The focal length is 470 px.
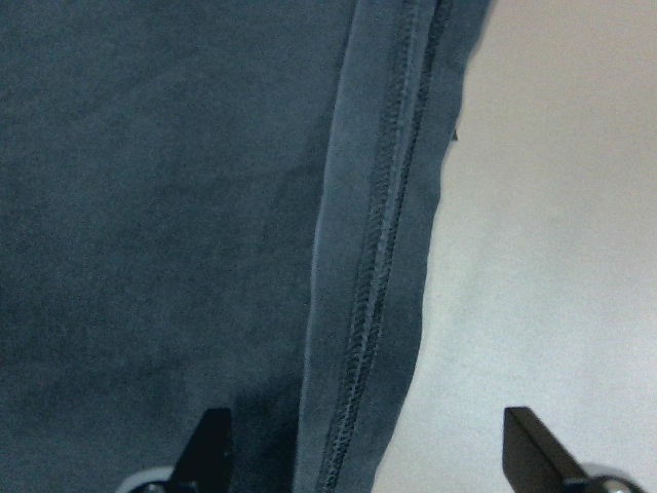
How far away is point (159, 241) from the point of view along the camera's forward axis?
177mm

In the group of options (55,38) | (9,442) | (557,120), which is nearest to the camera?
(9,442)

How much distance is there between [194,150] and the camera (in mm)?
186

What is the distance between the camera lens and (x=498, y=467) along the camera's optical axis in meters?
0.18

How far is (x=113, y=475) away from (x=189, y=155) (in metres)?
0.12

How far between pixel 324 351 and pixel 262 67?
117mm

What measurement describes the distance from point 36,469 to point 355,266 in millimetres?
129

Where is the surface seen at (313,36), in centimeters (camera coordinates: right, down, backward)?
(-0.6, -8.8, -19.9)

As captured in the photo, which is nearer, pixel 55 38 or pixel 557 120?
pixel 55 38

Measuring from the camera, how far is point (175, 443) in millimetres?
167

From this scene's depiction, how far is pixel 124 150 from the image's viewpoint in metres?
0.18

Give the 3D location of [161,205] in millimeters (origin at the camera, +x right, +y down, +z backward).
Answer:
(-63, -15, -180)

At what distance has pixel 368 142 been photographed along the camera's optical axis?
18.9 cm

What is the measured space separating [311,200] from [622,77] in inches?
6.49

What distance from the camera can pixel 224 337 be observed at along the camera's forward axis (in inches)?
6.94

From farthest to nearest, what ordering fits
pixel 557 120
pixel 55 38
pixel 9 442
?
pixel 557 120
pixel 55 38
pixel 9 442

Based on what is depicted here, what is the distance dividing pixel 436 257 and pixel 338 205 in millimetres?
45

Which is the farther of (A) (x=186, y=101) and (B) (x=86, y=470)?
(A) (x=186, y=101)

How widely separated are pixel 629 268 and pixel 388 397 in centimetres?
12.7

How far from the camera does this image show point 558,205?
0.21 meters

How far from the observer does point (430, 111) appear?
0.644 ft

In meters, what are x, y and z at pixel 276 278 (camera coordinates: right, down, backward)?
(-0.020, 0.013, -0.182)
